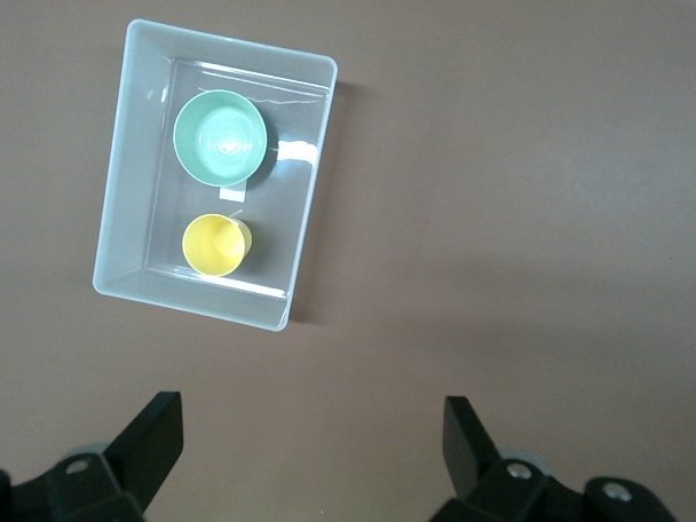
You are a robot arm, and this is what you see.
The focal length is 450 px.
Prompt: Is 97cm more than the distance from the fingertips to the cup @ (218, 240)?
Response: Yes

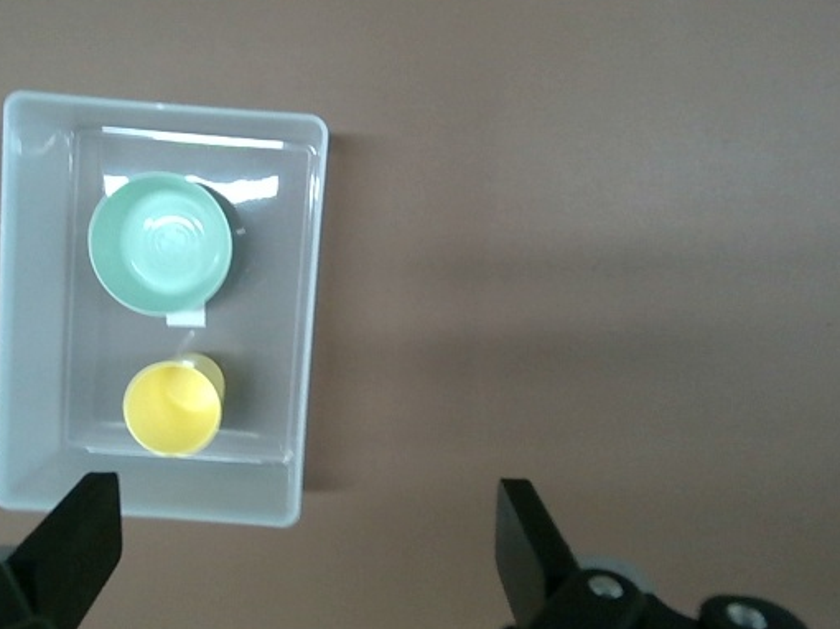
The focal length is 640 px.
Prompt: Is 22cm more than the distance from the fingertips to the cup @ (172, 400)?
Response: No

